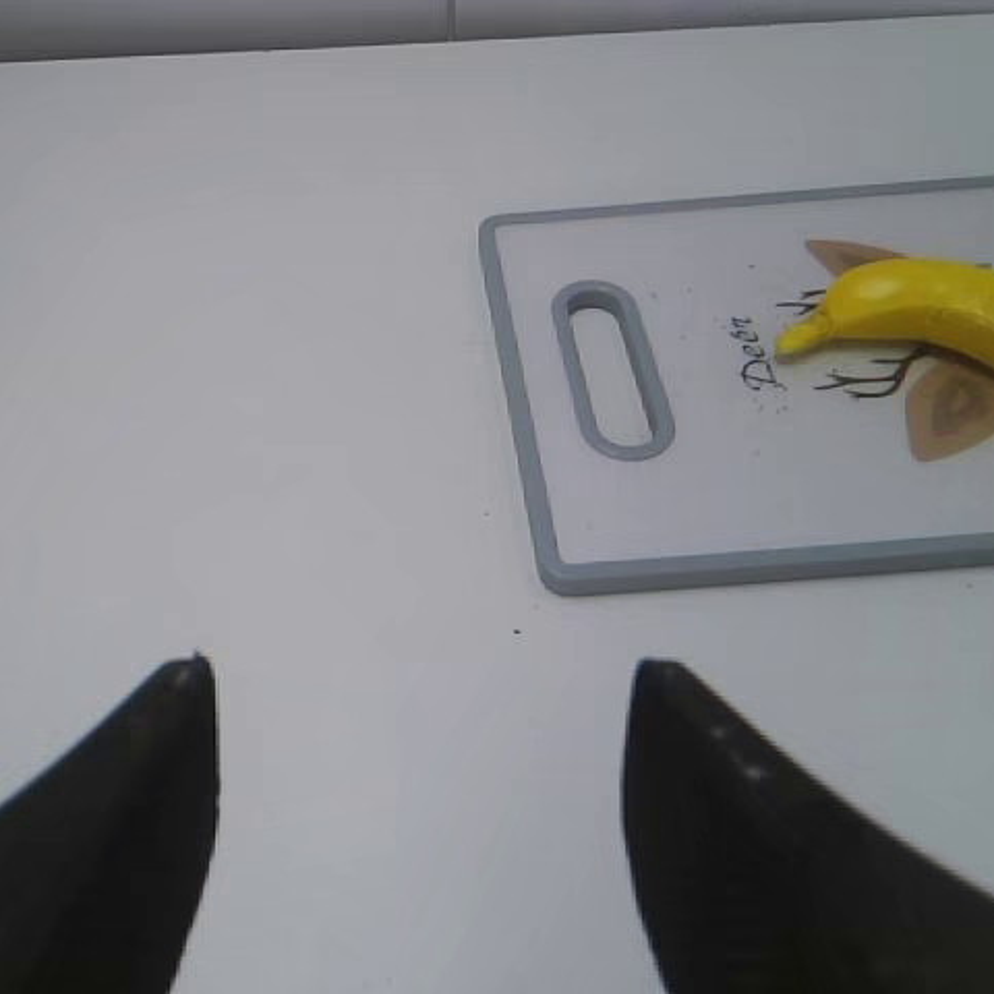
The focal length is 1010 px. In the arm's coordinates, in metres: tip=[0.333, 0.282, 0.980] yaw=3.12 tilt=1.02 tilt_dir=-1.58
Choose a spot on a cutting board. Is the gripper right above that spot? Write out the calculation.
Cutting board: pixel (562, 529)
Spot straight below the gripper: below the image
Error right in the image ≈ 0.057 m
Error up in the image ≈ 0.184 m
Image right, in the arm's axes = (cos(yaw), sin(yaw)) = (cos(3.12), sin(3.12)) = (-1.000, 0.022)
Image up, in the arm's axes = (-sin(yaw), cos(yaw)) = (-0.022, -1.000)
Move = error right × image right + error up × image up = 0.057 × (-1.000, 0.022) + 0.184 × (-0.022, -1.000) = (-0.061, -0.183) m
Goal = tip + move = (0.333, 0.282) + (-0.061, -0.183) = (0.272, 0.099) m
Length of the move = √((-0.061)² + (-0.183)²) = 0.193 m
Lined up (within 0.02 m)? 0.193 ≥ 0.02, so no
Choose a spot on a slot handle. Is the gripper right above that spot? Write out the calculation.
Slot handle: pixel (614, 371)
Spot straight below the gripper: below the image
Error right in the image ≈ 0.089 m
Error up in the image ≈ 0.273 m
Image right, in the arm's axes = (cos(yaw), sin(yaw)) = (cos(3.12), sin(3.12)) = (-1.000, 0.022)
Image up, in the arm's axes = (-sin(yaw), cos(yaw)) = (-0.022, -1.000)
Move = error right × image right + error up × image up = 0.089 × (-1.000, 0.022) + 0.273 × (-0.022, -1.000) = (-0.095, -0.271) m
Goal = tip + move = (0.333, 0.282) + (-0.095, -0.271) = (0.238, 0.011) m
Length of the move = √((-0.095)² + (-0.271)²) = 0.287 m
Lined up (within 0.02 m)? 0.287 ≥ 0.02, so no
